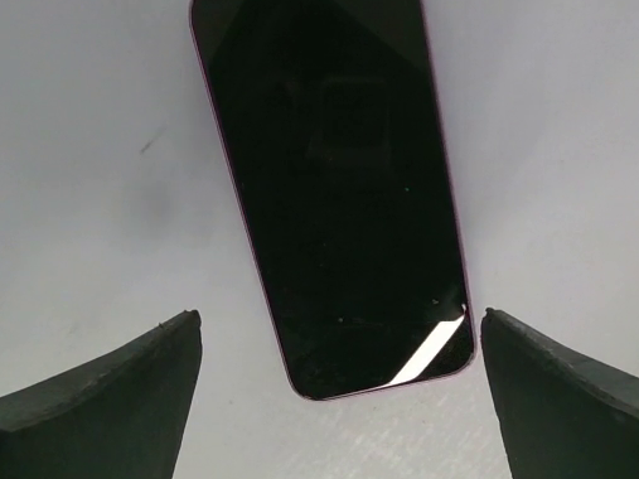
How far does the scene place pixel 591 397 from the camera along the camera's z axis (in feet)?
0.26

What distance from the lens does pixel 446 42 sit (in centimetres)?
15.4

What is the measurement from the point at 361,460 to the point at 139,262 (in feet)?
0.37

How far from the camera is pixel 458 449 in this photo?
18.7cm

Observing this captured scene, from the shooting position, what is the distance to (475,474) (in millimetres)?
189

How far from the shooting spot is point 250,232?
167mm

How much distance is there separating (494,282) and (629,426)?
0.342ft

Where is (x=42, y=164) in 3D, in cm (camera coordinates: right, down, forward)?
(-9.1, -2.5, 16.6)

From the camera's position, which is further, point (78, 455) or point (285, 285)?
point (285, 285)

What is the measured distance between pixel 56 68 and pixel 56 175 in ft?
0.11

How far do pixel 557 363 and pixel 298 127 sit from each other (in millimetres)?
103

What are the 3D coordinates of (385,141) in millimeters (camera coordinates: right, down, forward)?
(21, -32, 158)

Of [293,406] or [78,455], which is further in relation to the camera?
[293,406]

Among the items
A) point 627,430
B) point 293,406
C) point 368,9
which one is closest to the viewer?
point 627,430

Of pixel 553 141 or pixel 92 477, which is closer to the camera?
pixel 92 477

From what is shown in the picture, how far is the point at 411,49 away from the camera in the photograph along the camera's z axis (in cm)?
15.3

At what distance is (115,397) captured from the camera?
0.307 feet

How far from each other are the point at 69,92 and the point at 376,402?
15.0 cm

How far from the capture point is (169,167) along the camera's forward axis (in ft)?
0.54

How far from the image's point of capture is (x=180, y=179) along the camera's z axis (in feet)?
0.54

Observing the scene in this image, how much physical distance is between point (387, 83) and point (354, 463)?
0.467ft

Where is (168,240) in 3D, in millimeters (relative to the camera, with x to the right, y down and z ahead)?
(-52, 0, 170)

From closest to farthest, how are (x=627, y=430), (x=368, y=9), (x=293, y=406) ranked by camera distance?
(x=627, y=430) → (x=368, y=9) → (x=293, y=406)
